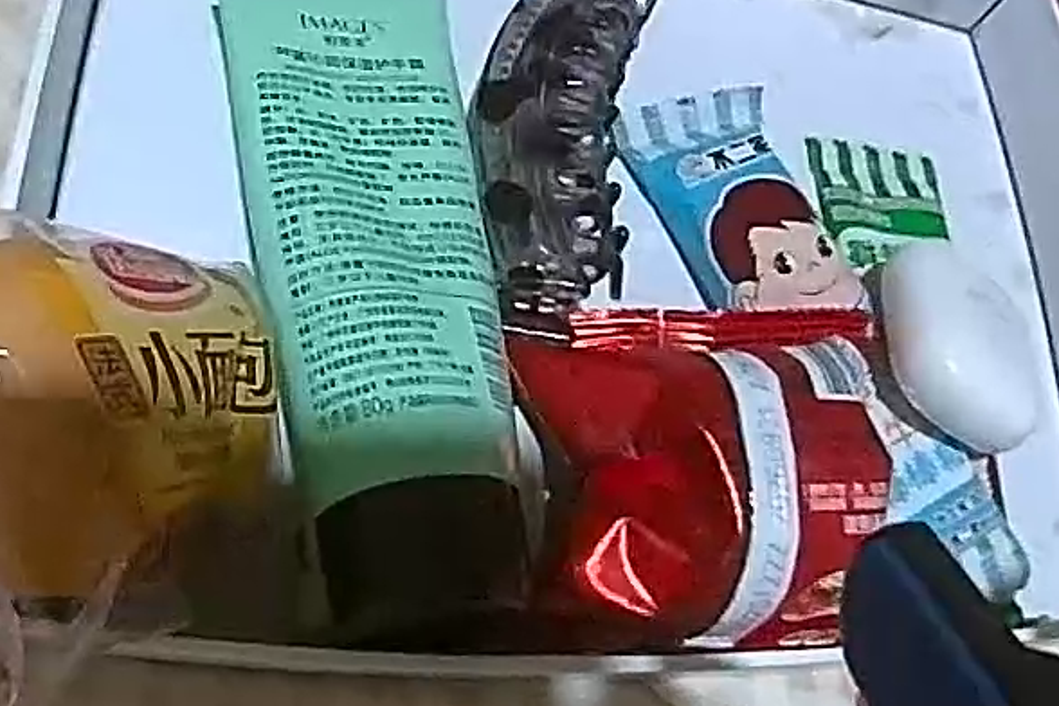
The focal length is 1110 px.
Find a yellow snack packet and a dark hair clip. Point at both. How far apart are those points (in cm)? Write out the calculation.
Yellow snack packet: pixel (90, 411), depth ≈ 14.0 cm
Dark hair clip: pixel (559, 105), depth ≈ 22.8 cm
Difference across the image ≈ 9.0 cm
Depth difference = 22.8 − 14.0 = 8.8 cm
Total distance = √(difference across the image² + depth difference²) = √(9.0² + 8.8²) = 12.6 cm
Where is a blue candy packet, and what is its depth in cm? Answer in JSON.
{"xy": [739, 213], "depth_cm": 24.2}
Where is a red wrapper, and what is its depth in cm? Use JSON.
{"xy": [694, 483], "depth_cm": 17.6}
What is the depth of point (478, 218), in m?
0.207
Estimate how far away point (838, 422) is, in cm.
18.3
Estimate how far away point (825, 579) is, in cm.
17.4
